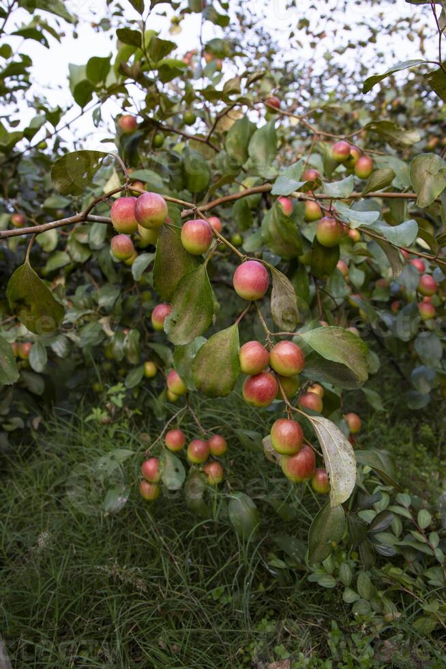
Query: Report the longest visible dimension of the green leaf at pixel column 336, row 459. (Unit: centimetres) Leave out the unit.
Result: 5.9
Query: Report the longest visible dimension of the bunch of small round fruit at pixel column 192, row 456. (Unit: centimetres) Leave out the unit.
Result: 10.3
Query: Planning a pinch grasp on the red and green jujube fruit at pixel column 251, row 280: how wide is it? (Unit: centimetres) Leave out the unit.
Result: 2.6
Query: Give me the range from the camera to the bunch of small round fruit at pixel column 192, row 456. (Unit: centimetres) Leave out the unit.
Result: 70.3
Query: For this image, determine the depth of the green leaf at pixel column 336, row 459. (Unit: centimetres) Leave out the unit.
Result: 46.8
Query: Roughly how far is the red and green jujube fruit at pixel column 251, row 280 from the green leaf at pixel column 336, row 459 in the actual scene? (Unit: centimetres) Leave out the unit.
Result: 14.1
